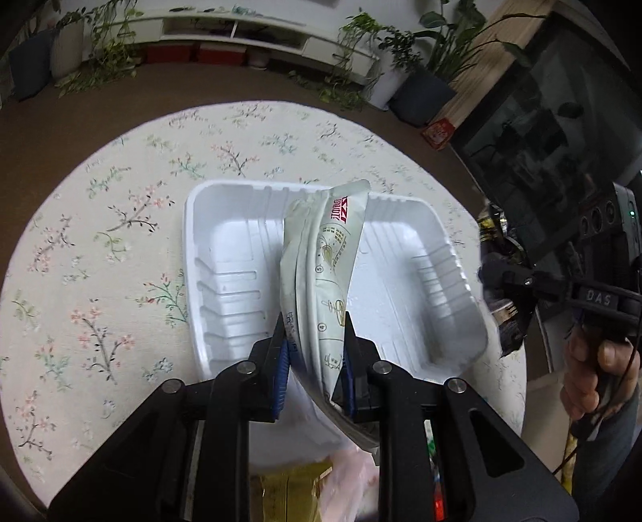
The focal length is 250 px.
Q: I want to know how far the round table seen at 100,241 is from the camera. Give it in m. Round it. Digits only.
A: 0.15
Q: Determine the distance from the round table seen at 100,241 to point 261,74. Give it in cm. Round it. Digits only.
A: 179
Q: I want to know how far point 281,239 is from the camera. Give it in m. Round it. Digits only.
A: 0.23
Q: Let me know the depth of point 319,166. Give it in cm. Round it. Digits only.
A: 30
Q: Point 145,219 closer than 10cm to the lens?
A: no
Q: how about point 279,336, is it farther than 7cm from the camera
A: yes
